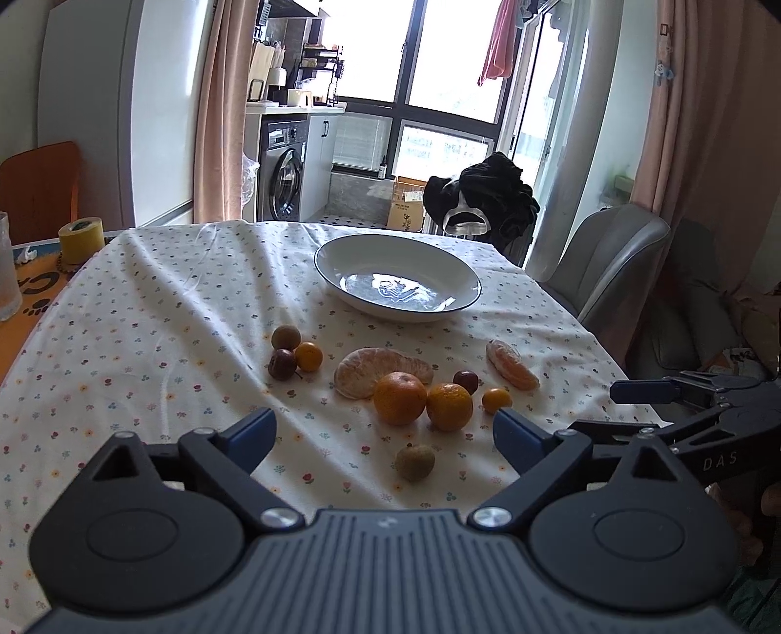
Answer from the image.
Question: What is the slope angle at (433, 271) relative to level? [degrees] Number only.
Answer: 33

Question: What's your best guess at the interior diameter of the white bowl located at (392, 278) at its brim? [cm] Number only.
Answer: 19.5

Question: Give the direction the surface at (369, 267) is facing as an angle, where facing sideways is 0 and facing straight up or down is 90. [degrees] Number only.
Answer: 69

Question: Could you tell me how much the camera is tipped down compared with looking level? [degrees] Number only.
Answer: 32

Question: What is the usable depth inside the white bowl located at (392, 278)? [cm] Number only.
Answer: 3.2

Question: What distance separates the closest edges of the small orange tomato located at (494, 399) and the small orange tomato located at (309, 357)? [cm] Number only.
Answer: 14.6

